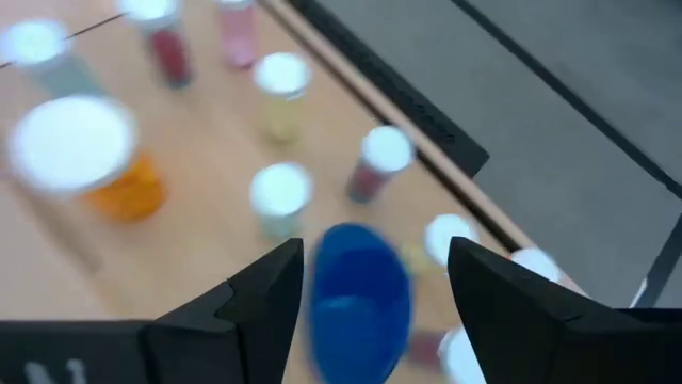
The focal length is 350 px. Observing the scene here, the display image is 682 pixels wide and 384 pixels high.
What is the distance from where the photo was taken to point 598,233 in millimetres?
1291

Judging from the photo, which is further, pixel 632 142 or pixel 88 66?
pixel 632 142

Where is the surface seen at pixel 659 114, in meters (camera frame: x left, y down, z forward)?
(-1.462, -0.369, 1.588)

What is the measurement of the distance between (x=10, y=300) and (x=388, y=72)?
638mm

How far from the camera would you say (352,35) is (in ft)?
2.286

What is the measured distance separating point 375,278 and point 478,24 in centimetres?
179.7

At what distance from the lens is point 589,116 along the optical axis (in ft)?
4.925

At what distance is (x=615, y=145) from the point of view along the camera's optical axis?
1457 millimetres

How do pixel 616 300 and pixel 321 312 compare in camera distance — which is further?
pixel 616 300

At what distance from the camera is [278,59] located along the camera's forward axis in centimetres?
18.8

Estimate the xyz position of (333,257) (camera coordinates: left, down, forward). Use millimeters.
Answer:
(5, 24, 132)

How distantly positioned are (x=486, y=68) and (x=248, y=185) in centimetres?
154.0

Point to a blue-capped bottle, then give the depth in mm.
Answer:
(360, 299), 128 mm

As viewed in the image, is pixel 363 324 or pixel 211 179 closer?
pixel 363 324

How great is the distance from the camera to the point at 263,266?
0.083 m

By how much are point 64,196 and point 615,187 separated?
1725mm

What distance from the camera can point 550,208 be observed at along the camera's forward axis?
1.292 m

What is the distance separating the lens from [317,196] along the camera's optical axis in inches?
9.05
